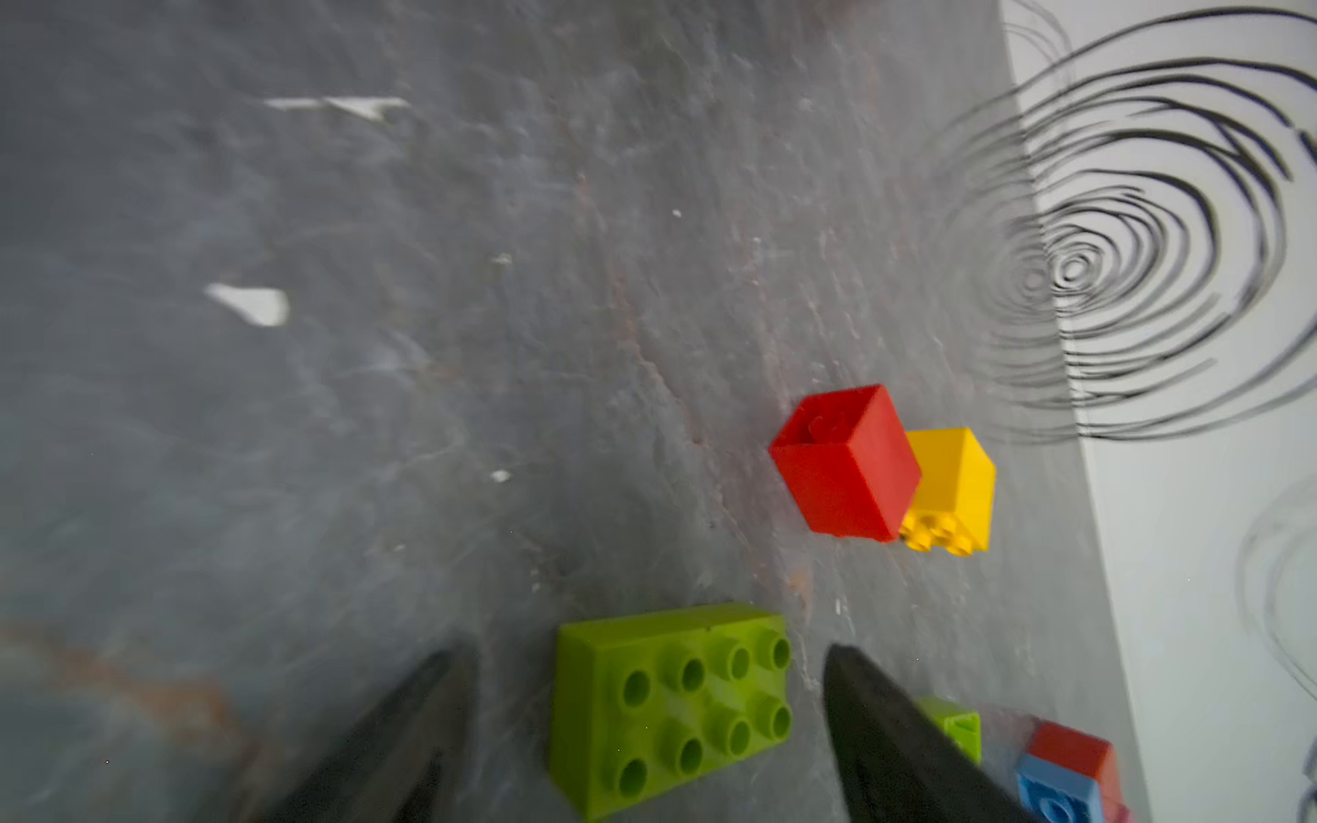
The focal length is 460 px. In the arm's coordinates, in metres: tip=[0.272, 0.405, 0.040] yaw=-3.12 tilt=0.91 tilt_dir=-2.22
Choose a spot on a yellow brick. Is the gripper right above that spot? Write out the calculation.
Yellow brick: pixel (951, 493)
Where the gripper would land: (622, 661)
Error right in the picture: about 0.151 m
Error up in the picture: about 0.039 m
Picture right, in the arm's axes = (cos(yaw), sin(yaw)) = (cos(-3.12), sin(-3.12)) = (-1.000, -0.022)
Picture up, in the arm's axes = (-sin(yaw), cos(yaw)) = (0.022, -1.000)
Move = error right * picture right + error up * picture up = 0.151 * (-1.000, -0.022) + 0.039 * (0.022, -1.000) = (-0.150, -0.042) m
Target = tip + move = (0.272, 0.405) + (-0.150, -0.042) = (0.122, 0.363) m
Length of the move = sqrt((-0.150)^2 + (-0.042)^2) = 0.156 m
Lined up (within 0.02 m)? 0.156 >= 0.02, so no
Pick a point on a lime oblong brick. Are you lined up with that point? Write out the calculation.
Lime oblong brick: pixel (670, 707)
Where the gripper would land: (622, 661)
Error right in the picture: about 0.015 m
Error up in the picture: about -0.011 m
Picture right, in the arm's axes = (cos(yaw), sin(yaw)) = (cos(-3.12), sin(-3.12)) = (-1.000, -0.022)
Picture up, in the arm's axes = (-sin(yaw), cos(yaw)) = (0.022, -1.000)
Move = error right * picture right + error up * picture up = 0.015 * (-1.000, -0.022) + (-0.011) * (0.022, -1.000) = (-0.015, 0.011) m
Target = tip + move = (0.272, 0.405) + (-0.015, 0.011) = (0.257, 0.416) m
Length of the move = sqrt((-0.015)^2 + 0.011^2) = 0.019 m
Lined up (within 0.02 m)? 0.019 < 0.02, so yes
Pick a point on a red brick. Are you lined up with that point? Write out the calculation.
Red brick: pixel (846, 463)
Where the gripper would land: (622, 661)
Error right in the picture: about 0.076 m
Error up in the picture: about 0.045 m
Picture right, in the arm's axes = (cos(yaw), sin(yaw)) = (cos(-3.12), sin(-3.12)) = (-1.000, -0.022)
Picture up, in the arm's axes = (-sin(yaw), cos(yaw)) = (0.022, -1.000)
Move = error right * picture right + error up * picture up = 0.076 * (-1.000, -0.022) + 0.045 * (0.022, -1.000) = (-0.075, -0.047) m
Target = tip + move = (0.272, 0.405) + (-0.075, -0.047) = (0.197, 0.358) m
Length of the move = sqrt((-0.075)^2 + (-0.047)^2) = 0.089 m
Lined up (within 0.02 m)? 0.089 >= 0.02, so no
